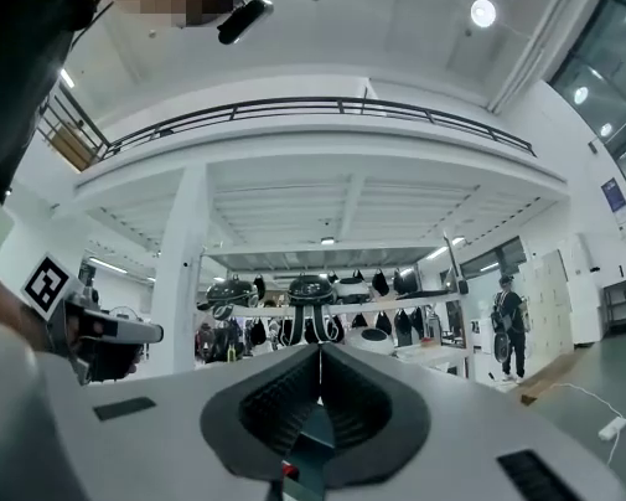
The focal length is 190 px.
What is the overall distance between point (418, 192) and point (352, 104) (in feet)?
4.832

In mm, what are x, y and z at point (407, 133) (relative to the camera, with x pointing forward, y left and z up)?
(1489, -864, 1106)

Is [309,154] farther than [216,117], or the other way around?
[216,117]

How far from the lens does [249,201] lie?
2469 millimetres

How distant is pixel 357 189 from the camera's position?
2.026 m

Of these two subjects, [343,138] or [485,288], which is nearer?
[343,138]

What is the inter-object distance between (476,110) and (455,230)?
2.554 meters

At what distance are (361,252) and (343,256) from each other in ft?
0.487

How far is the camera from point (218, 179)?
1707 mm

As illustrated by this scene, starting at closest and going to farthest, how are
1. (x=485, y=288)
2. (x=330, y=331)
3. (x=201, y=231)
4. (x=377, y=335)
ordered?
(x=330, y=331) → (x=377, y=335) → (x=201, y=231) → (x=485, y=288)

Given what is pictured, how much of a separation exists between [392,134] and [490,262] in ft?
13.814

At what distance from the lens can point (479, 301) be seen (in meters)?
3.581

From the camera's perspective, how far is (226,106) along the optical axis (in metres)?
2.110

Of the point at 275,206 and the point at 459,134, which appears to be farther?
the point at 275,206

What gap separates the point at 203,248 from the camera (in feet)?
4.312

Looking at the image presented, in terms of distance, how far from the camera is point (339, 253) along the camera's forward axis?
4.542ft

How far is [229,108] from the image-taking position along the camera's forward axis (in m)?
2.102

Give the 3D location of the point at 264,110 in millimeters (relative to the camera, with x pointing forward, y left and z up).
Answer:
(2052, 623, 1749)

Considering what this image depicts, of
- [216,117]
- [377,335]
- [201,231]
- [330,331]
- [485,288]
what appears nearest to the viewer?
[330,331]

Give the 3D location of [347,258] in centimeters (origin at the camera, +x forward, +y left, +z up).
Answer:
(152.7, -28.4, -6.6)

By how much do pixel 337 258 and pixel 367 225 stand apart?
1.859 m

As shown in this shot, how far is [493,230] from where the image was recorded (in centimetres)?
323.9

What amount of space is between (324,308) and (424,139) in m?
1.812
